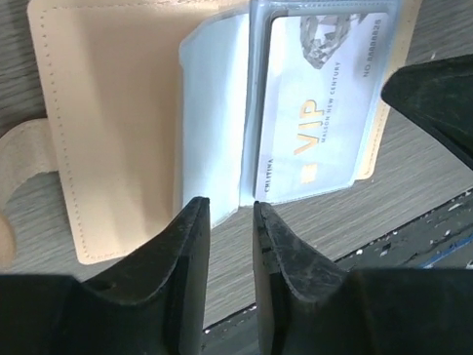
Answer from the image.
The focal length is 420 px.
Q1. Is the right half of the image free of the part of the card holder at [107, 35]? Format: JSON
A1. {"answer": "yes"}

Q2. Is the thin glossy silvery credit card at [329, 48]'s pixel x-coordinate less than half the image width? Format: JSON
A2. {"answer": "no"}

Q3. Compared with panning right, does panning the camera left carry more or less chance of the card holder at [107, 35] blocking the middle of the view? Format: JSON
A3. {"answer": "more"}

